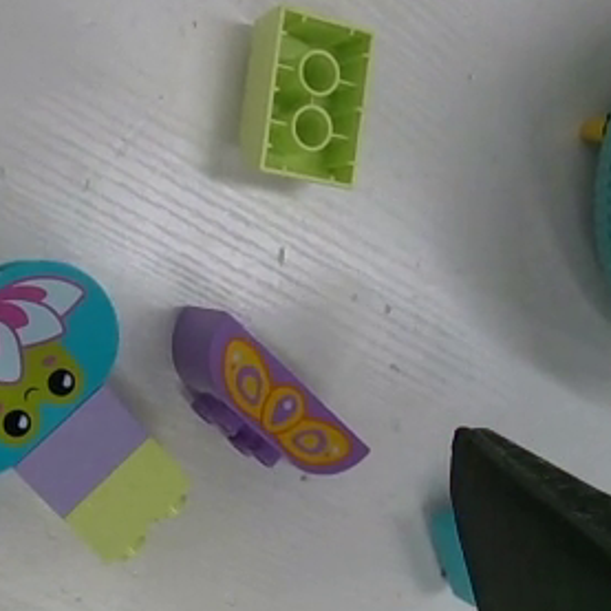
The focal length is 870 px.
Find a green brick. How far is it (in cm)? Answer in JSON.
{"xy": [307, 93], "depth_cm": 25.1}
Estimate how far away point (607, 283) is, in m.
0.328
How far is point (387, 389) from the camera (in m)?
0.295
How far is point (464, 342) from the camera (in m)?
0.306
